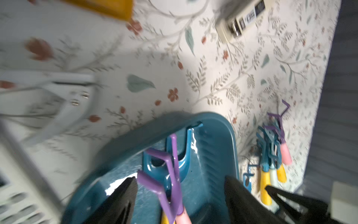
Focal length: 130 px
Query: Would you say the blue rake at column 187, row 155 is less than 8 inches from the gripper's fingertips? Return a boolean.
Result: True
